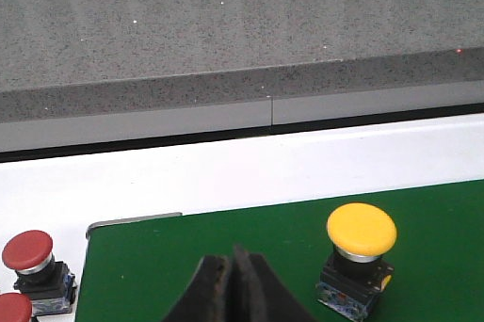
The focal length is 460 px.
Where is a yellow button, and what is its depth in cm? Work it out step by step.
Location: (359, 227)
Endpoints: (326, 224), (395, 234)
Apparent span = sqrt((395 - 326)^2 + (234 - 224)^2) = 70 px
True span ≈ 3.9 cm
Depth = focal length * true span / apparent span = 460 * 3.9 / 70 = 25.6 cm
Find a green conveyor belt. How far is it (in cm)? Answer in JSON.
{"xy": [453, 305], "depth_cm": 30.4}
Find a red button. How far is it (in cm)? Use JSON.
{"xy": [28, 249], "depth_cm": 35.9}
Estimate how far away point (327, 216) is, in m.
0.372
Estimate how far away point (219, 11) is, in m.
0.618
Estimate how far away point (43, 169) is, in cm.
54.6
